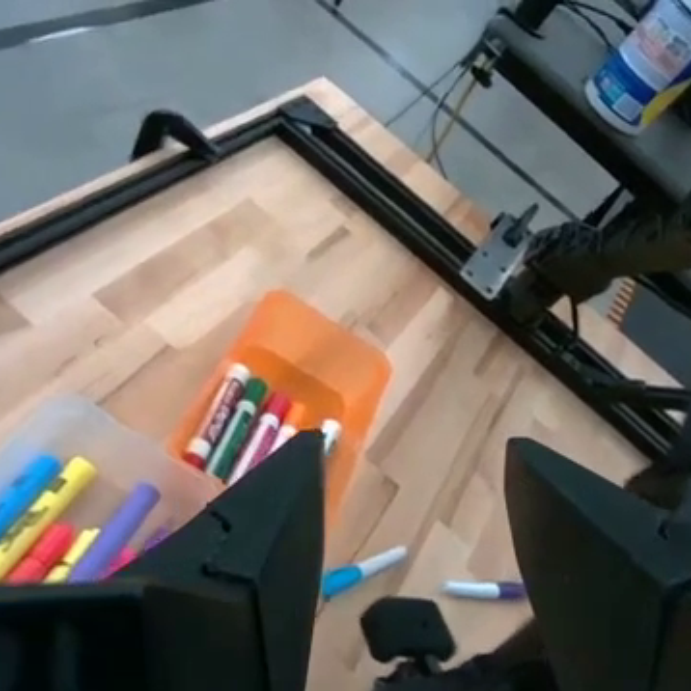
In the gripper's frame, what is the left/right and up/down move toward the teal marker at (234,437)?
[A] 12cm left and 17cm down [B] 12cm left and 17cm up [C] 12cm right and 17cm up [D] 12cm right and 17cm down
[A] 12cm left and 17cm down
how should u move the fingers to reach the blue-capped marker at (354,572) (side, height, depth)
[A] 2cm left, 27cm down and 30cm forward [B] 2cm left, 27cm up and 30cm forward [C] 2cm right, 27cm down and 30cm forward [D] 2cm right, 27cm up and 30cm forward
[A] 2cm left, 27cm down and 30cm forward
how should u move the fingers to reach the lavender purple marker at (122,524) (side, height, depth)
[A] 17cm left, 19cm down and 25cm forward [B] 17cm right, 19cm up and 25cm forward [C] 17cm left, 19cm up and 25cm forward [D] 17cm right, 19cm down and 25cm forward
[A] 17cm left, 19cm down and 25cm forward
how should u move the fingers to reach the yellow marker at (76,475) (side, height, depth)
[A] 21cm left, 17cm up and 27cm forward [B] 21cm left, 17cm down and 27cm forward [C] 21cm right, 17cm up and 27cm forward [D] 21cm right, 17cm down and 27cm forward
[B] 21cm left, 17cm down and 27cm forward
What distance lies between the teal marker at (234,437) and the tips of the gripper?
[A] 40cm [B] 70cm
[A] 40cm
